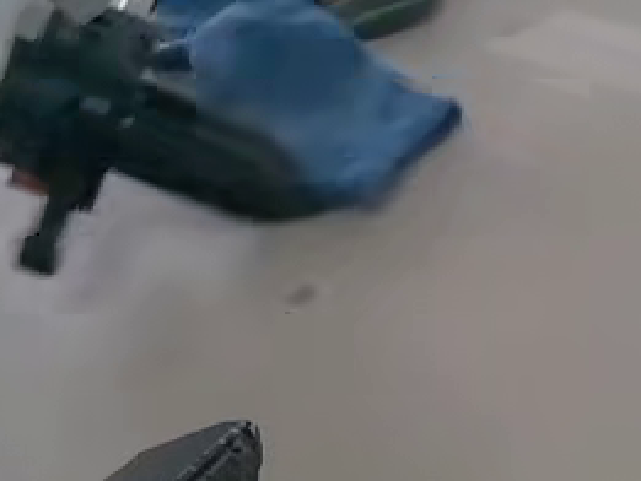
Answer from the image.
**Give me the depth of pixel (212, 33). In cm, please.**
41.4 cm.

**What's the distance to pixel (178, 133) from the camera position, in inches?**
Looks like 12.6 in.

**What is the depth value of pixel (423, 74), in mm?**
Close to 428 mm.

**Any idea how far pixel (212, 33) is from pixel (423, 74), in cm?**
It comes to 9.0 cm.

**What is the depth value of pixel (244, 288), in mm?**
It's 308 mm away.

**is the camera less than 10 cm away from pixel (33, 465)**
no

